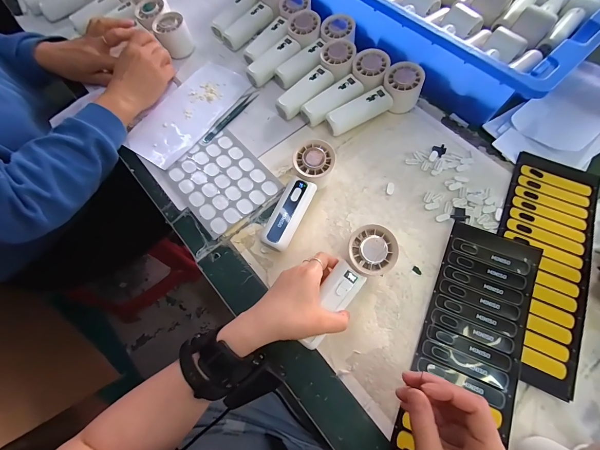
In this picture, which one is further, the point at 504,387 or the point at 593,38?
the point at 593,38

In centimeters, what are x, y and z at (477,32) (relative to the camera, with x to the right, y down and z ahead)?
(33.2, -35.9, 54.4)

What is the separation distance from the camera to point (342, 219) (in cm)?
41.3

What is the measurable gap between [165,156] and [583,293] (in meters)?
0.60

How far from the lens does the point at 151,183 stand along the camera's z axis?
1.494ft

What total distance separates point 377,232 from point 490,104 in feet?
1.03

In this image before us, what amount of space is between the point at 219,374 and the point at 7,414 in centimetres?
47.9

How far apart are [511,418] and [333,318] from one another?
21.8 centimetres

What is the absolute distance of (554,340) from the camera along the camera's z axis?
33.9cm

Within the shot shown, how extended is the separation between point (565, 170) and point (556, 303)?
21.3 centimetres

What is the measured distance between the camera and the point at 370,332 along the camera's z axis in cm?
35.2

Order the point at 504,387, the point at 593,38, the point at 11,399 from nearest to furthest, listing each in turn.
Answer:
1. the point at 504,387
2. the point at 593,38
3. the point at 11,399

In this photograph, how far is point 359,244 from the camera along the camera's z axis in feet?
1.08

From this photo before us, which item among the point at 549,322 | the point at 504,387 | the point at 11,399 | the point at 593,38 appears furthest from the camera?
the point at 11,399

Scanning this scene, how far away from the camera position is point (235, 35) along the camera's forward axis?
573 mm

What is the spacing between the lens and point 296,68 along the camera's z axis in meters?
0.52

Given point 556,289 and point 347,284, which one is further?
point 556,289

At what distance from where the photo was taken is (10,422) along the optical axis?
0.48m

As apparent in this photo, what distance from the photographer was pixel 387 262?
0.33 meters

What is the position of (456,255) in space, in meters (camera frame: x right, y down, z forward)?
(0.203, 0.039, 0.378)

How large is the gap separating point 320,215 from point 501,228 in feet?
0.80

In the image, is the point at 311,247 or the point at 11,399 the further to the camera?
the point at 11,399

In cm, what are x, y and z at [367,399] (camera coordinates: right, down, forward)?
(7.4, 19.4, 32.4)
